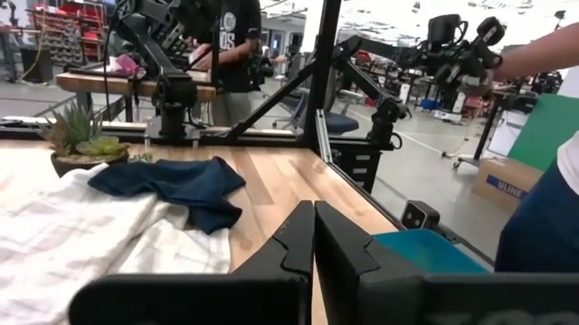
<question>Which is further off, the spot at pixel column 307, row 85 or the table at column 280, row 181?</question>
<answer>The spot at pixel column 307, row 85 lies farther out.</answer>
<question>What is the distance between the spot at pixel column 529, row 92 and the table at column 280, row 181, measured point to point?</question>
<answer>Looks like 3.828 m.</answer>
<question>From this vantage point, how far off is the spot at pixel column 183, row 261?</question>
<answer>Around 0.336 m.</answer>
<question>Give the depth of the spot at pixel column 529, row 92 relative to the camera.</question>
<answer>Depth: 3.215 m.</answer>
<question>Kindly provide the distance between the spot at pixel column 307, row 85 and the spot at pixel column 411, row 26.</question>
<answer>Approximately 4.546 m.</answer>
